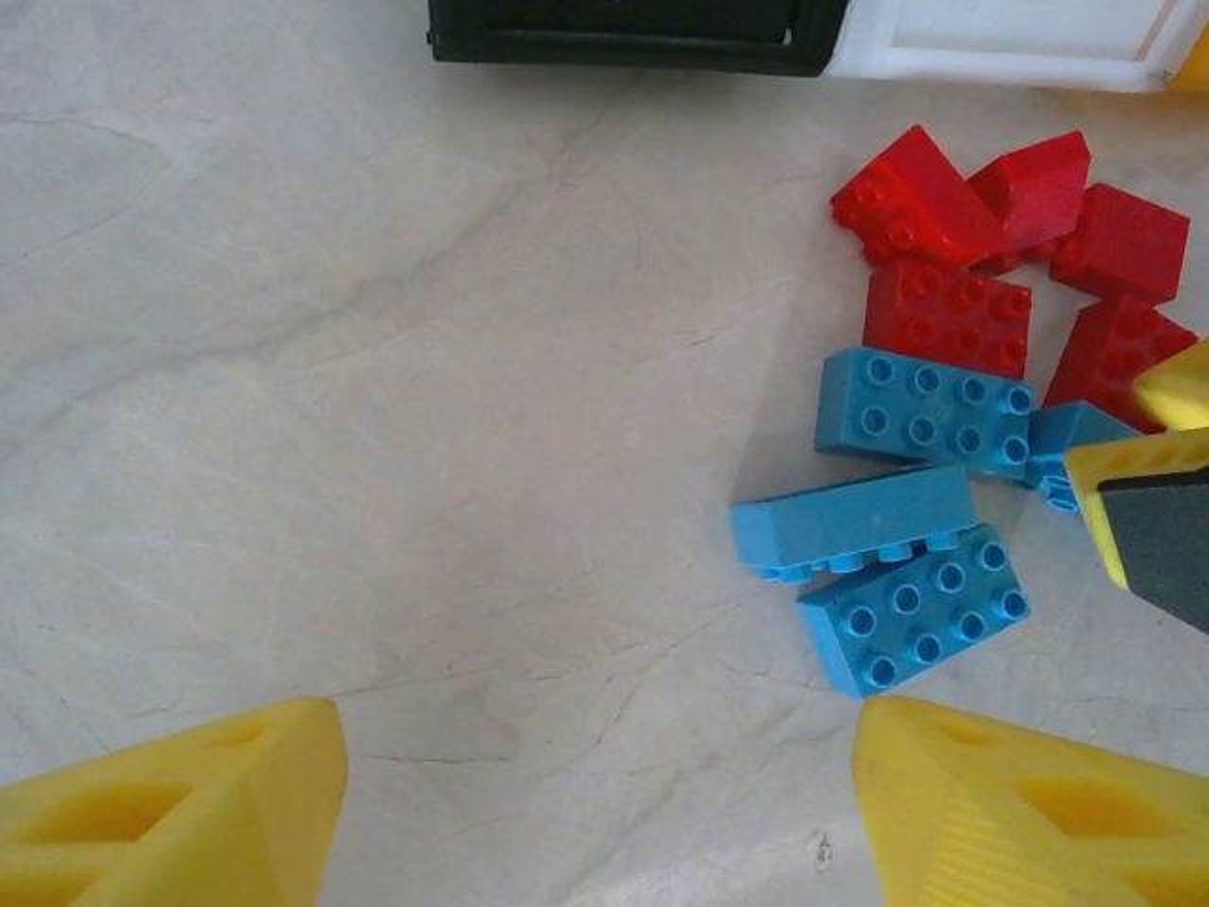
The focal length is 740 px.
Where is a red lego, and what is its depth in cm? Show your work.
Location: (926, 312)
Opposite edges: (867, 298), (1026, 333)
Size in pixels = √((1026 − 867)² + (333 − 298)²) = 163 px
True size ≈ 5.2 cm
Distance = focal length × true size / size in pixels = 740 × 5.2 / 163 = 23.6 cm
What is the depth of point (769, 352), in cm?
24.5
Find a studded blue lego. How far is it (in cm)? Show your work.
Location: (888, 622)
Opposite edges: (820, 653), (1013, 571)
Size in pixels = √((1013 − 820)² + (653 − 571)²) = 210 px
True size ≈ 6.5 cm
Distance = focal length × true size / size in pixels = 740 × 6.5 / 210 = 22.9 cm
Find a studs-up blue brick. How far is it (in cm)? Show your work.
Location: (888, 405)
Opposite edges: (820, 395), (1027, 425)
Size in pixels = √((1027 − 820)² + (425 − 395)²) = 209 px
True size ≈ 6.6 cm
Distance = focal length × true size / size in pixels = 740 × 6.6 / 209 = 23.4 cm
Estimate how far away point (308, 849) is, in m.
0.083
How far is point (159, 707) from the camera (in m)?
0.205
